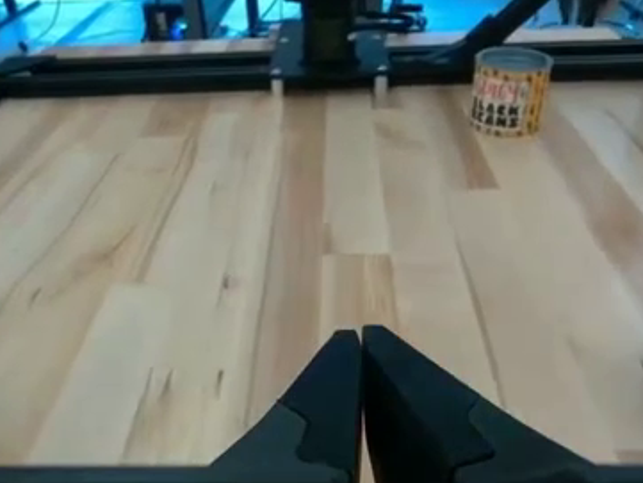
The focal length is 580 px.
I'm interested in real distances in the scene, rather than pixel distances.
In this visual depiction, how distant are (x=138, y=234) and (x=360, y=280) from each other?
0.162 m

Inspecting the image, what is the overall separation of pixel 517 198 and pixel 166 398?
0.283 metres

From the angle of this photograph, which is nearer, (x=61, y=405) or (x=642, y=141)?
(x=61, y=405)

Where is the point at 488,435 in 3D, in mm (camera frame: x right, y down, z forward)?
(19, 22, 64)

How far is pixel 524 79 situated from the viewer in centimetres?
48.1

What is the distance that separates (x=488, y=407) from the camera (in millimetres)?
72

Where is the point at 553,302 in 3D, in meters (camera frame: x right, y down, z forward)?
(0.132, 0.035, 0.332)

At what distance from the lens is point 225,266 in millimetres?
367

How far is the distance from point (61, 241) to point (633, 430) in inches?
14.10

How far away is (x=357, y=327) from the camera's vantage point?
31.9cm

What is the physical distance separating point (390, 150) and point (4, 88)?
43.5cm

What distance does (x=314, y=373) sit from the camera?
83 millimetres

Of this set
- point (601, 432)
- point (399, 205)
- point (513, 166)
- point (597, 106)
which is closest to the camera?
point (601, 432)

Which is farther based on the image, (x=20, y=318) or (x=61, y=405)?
(x=20, y=318)

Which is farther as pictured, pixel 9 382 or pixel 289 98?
pixel 289 98

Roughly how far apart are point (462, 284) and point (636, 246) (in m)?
0.122

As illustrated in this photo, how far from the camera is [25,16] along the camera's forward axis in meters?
3.628

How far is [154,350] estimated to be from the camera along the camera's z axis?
0.309 metres

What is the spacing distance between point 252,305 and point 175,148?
0.741ft

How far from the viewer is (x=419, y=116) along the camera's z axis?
1.798 ft

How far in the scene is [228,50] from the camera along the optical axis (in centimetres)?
69.9

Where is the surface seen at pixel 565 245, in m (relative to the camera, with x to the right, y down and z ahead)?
(0.157, 0.002, 0.377)

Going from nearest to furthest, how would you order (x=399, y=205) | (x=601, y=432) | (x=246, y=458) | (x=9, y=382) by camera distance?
(x=246, y=458)
(x=601, y=432)
(x=9, y=382)
(x=399, y=205)
